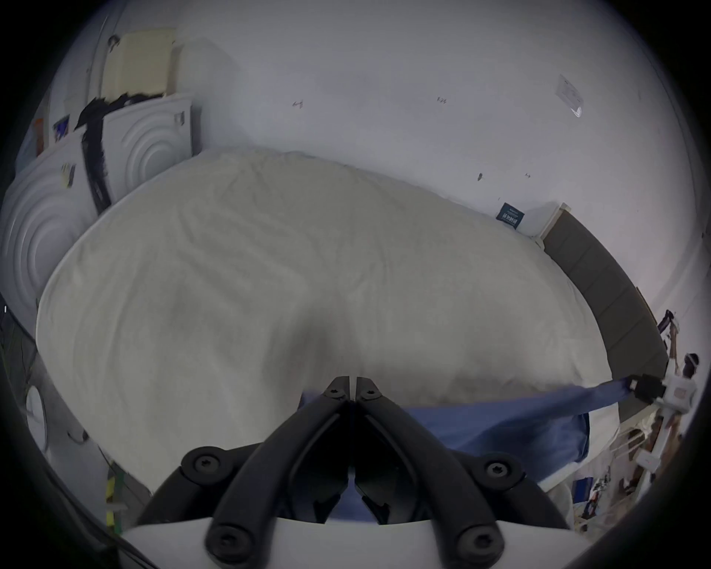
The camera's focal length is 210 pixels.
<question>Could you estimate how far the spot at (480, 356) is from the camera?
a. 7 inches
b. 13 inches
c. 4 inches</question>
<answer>b</answer>
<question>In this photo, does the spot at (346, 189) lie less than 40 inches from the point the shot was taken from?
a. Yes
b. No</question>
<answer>a</answer>
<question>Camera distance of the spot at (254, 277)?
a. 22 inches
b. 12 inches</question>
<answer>b</answer>
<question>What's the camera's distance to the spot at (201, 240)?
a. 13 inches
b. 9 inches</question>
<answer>a</answer>
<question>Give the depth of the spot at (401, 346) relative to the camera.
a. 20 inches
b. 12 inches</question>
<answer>b</answer>
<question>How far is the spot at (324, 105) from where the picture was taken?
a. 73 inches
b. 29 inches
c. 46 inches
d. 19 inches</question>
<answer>b</answer>
